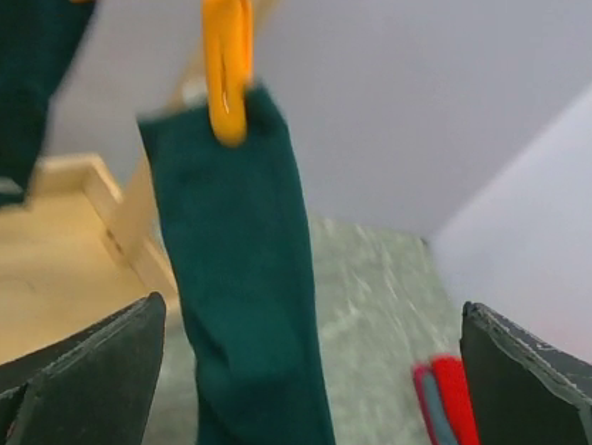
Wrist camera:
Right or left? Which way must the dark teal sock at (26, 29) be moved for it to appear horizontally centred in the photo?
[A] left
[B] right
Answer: [B]
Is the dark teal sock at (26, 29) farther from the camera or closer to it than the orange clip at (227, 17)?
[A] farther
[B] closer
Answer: [A]
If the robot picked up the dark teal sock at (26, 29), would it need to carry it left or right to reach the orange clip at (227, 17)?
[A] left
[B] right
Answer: [B]
